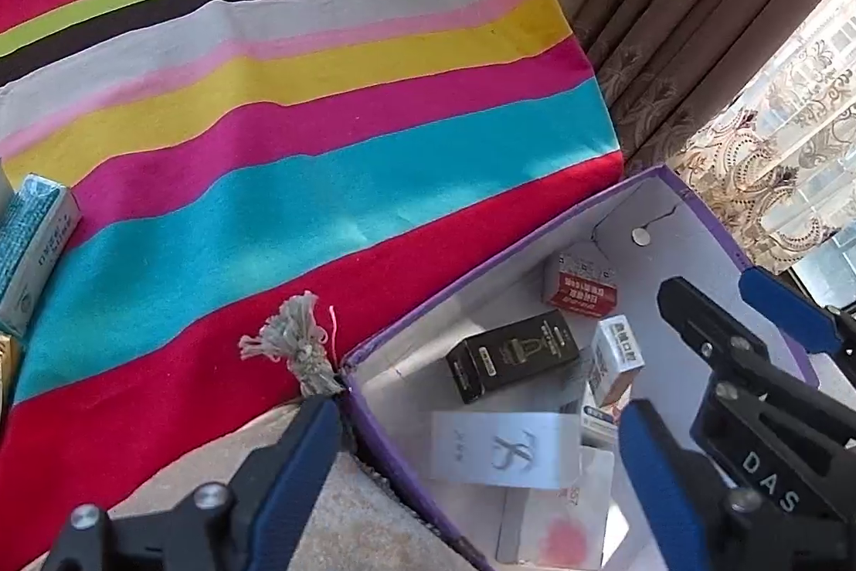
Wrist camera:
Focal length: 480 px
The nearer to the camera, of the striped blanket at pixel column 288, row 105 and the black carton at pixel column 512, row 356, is the striped blanket.
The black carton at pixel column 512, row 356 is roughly 4 cm across.
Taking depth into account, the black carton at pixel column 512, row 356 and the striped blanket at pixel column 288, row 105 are 21 cm apart.
